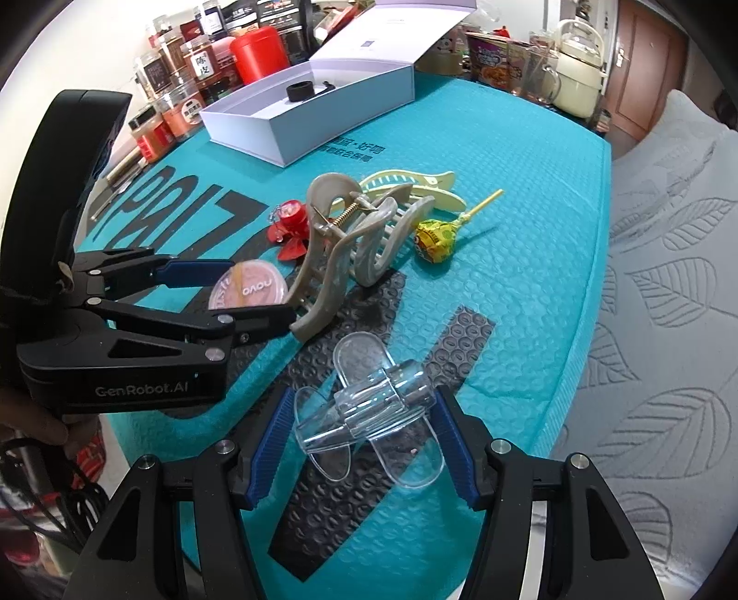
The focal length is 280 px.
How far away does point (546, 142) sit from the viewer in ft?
0.74

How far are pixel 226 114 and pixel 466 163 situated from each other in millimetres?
273

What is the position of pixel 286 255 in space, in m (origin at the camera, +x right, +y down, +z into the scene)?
(-0.053, -0.041, 0.190)

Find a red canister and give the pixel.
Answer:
(258, 53)

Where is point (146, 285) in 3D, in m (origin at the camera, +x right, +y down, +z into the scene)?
(-0.129, -0.018, 0.133)

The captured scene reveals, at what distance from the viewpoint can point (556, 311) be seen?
0.14 metres

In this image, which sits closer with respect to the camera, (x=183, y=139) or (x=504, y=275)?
(x=504, y=275)

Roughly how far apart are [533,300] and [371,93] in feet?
0.93

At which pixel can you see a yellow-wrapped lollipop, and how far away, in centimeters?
(436, 236), 15.9 centimeters

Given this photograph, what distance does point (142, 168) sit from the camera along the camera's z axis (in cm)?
37.7

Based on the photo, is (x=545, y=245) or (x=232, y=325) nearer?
(x=232, y=325)

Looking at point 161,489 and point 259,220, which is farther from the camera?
point 259,220

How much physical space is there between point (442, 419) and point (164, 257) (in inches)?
6.84

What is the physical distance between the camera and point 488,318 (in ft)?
0.50

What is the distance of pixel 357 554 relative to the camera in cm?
9.6

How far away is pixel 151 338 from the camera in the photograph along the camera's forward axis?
78mm

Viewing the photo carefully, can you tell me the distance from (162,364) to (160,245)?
8.94 inches

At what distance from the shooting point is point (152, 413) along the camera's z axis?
0.471 feet

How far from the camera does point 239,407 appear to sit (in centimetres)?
14.4

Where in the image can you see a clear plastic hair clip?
(374, 406)
